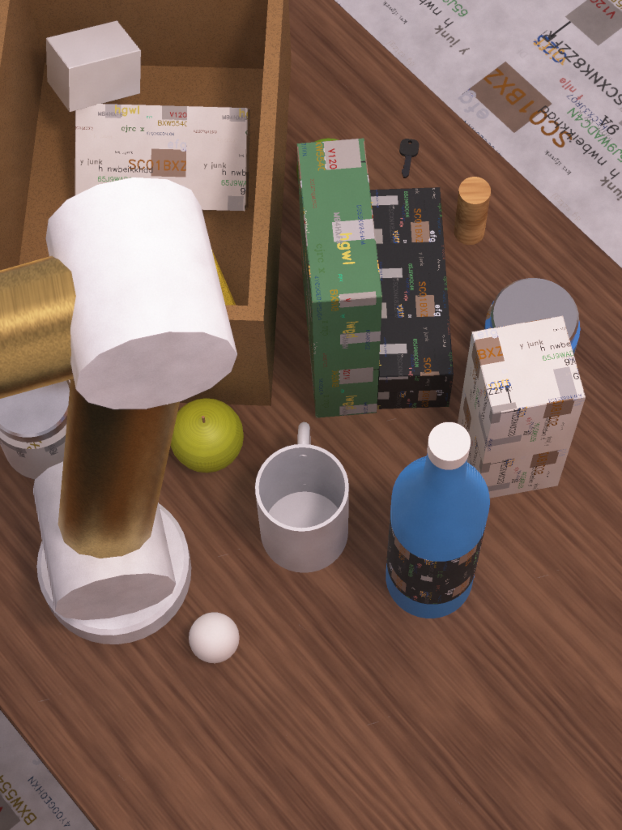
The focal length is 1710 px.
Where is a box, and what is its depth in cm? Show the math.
Position in the image: (93, 66)
Edge pixels: (47, 77), (140, 54)
Size in pixels = sqrt((140 - 47)^2 + (77 - 54)^2) = 96 px
Physical size ≈ 9.3 cm
Depth = focal length * physical size / size in pixels = 1710 * 9.3 / 96 = 165.7 cm
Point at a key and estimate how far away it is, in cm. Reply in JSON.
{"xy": [408, 154], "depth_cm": 166.4}
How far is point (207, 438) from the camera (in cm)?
148.7
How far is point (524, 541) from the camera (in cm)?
150.5
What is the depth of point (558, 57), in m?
2.761
